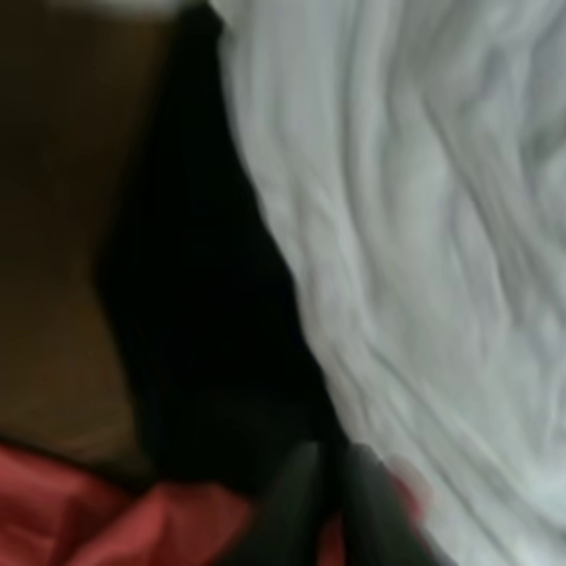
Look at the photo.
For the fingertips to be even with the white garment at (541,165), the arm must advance 3 in.
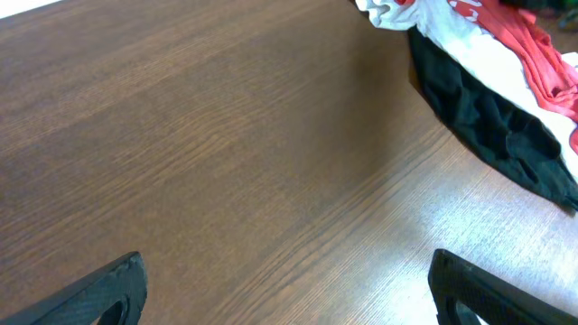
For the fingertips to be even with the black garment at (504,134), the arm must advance 12 in.
